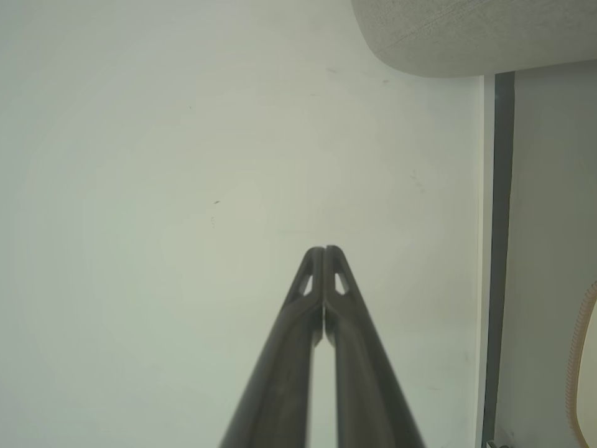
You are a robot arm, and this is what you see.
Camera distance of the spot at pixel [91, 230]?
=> Looks like 0.562 metres.
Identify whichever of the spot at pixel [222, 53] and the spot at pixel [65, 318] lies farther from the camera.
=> The spot at pixel [65, 318].
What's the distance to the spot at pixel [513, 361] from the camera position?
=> The depth is 0.596 metres.
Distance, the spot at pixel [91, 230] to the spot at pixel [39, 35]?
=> Somewhere around 0.295 metres.
